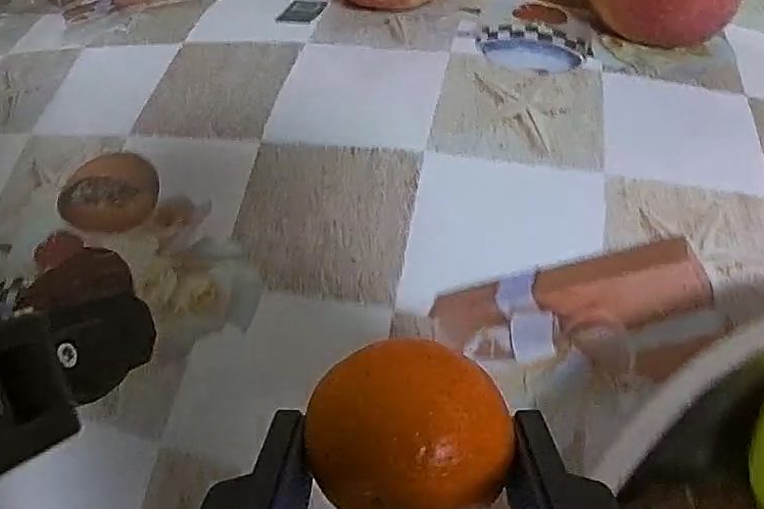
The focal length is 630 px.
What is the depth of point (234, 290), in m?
0.220
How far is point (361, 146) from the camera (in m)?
0.239
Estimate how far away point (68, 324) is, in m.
0.122
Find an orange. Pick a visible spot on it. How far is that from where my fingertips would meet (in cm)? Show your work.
Where the fingertips would meet: pixel (406, 439), depth ≈ 12.9 cm
Orange: pixel (407, 433), depth ≈ 10.2 cm
Ahead = object depth − fingertip depth = 10.2 − 12.9 = -2.7 cm
Right of the fingertips ≈ 0.0 cm
Down from the fingertips ≈ -0.9 cm
Total distance = √(ahead² + right² + down²) = √((-2.7)² + 0.0² + (-0.9)²) = 2.8 cm
